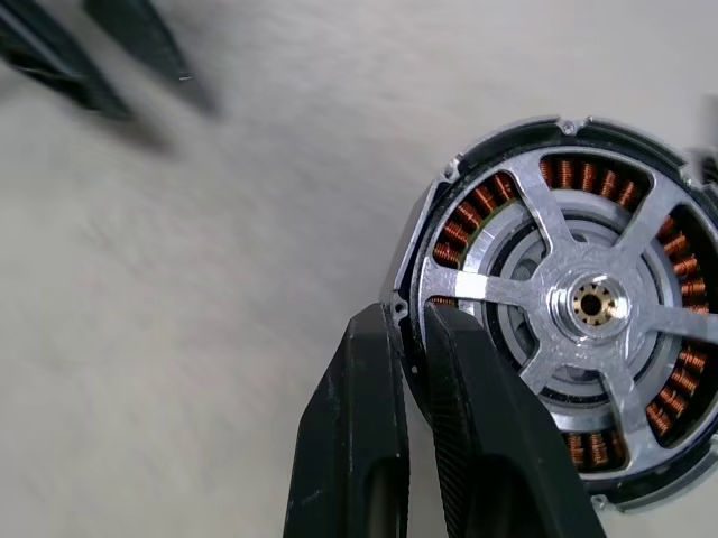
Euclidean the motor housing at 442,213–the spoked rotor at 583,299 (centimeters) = 3.6
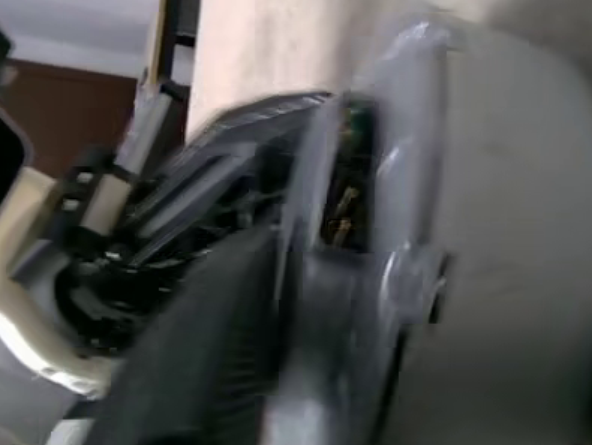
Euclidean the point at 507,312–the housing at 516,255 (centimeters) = 0.7
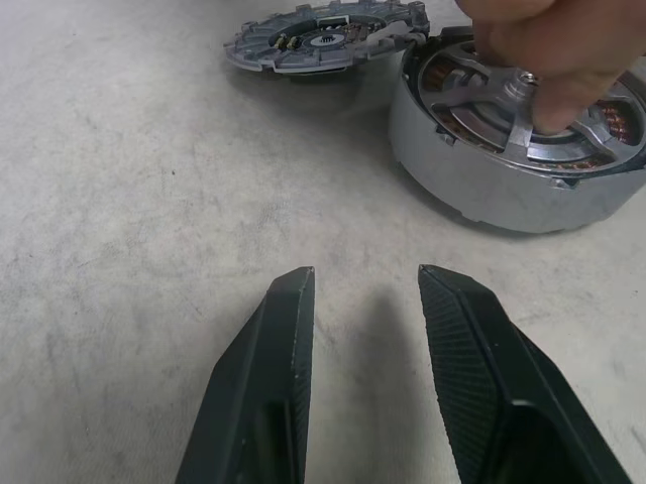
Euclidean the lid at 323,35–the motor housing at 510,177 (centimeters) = 11.2
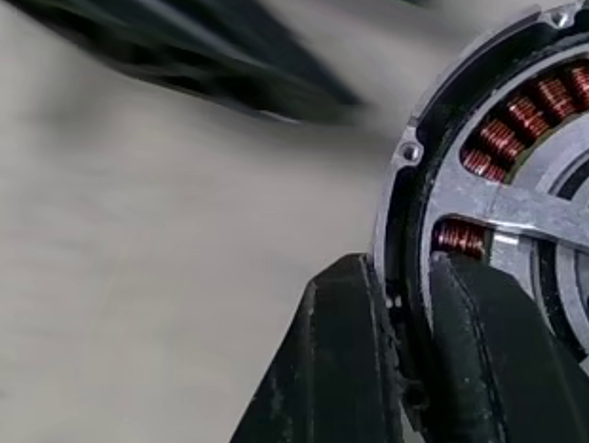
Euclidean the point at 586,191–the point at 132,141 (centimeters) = 8.9
